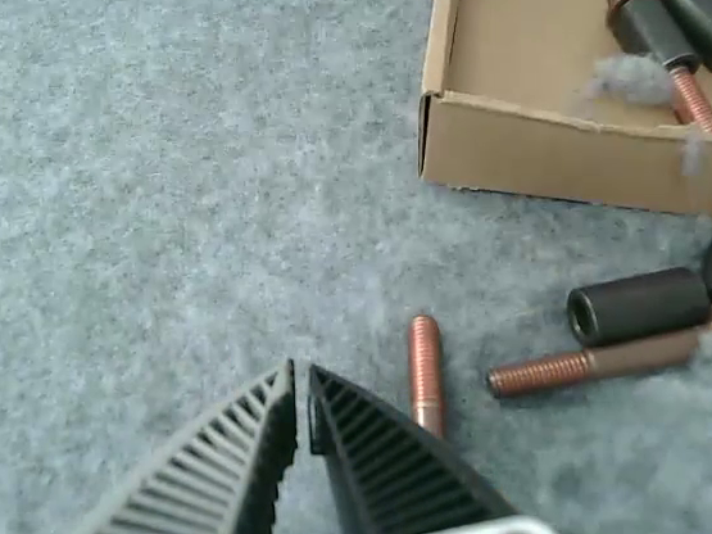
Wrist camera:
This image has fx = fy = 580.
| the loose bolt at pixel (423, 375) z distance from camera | 16.1 centimeters |
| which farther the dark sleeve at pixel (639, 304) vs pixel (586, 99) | pixel (586, 99) |
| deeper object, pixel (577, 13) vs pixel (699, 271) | pixel (577, 13) |
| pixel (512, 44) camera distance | 22.1 centimeters |
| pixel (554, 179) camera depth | 18.3 centimeters |
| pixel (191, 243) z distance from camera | 19.9 centimeters |
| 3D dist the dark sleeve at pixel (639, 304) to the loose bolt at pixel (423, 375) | 6.2 centimeters |
